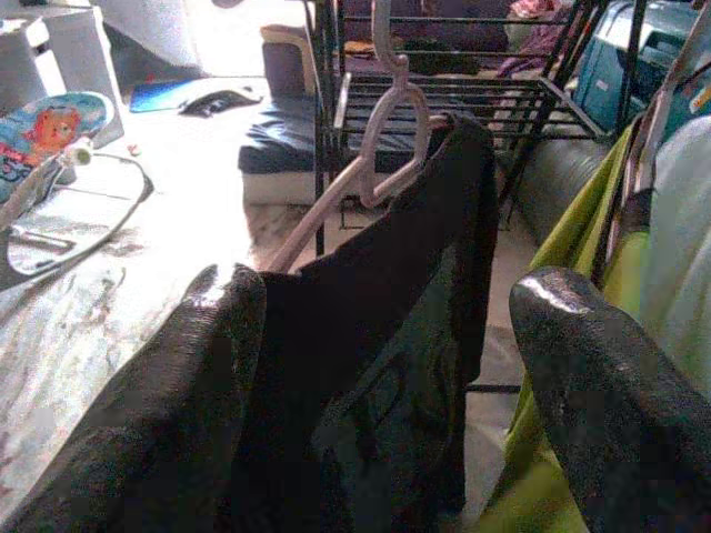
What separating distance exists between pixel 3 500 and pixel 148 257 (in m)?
0.65

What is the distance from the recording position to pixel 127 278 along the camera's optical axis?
1.20 m

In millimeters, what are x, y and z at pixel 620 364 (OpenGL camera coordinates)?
(38, -15, -66)

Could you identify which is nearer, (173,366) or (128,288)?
(173,366)

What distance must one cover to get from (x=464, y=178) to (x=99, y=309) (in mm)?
1058

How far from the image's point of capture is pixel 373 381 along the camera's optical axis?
327mm

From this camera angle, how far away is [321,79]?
0.79 meters

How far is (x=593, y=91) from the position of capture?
1040mm

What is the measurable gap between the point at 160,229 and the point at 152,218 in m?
0.07

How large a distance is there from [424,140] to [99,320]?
1052 millimetres

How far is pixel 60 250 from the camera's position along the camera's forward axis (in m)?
1.28

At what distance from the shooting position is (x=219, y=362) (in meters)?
0.07

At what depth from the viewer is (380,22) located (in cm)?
23.6

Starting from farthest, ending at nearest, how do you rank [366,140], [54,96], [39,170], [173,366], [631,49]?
[54,96]
[39,170]
[631,49]
[366,140]
[173,366]

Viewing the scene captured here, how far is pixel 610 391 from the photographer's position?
0.07 metres

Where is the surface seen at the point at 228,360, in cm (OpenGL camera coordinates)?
(-2.3, -1.6, -7.7)

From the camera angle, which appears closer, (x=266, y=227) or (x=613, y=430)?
(x=613, y=430)
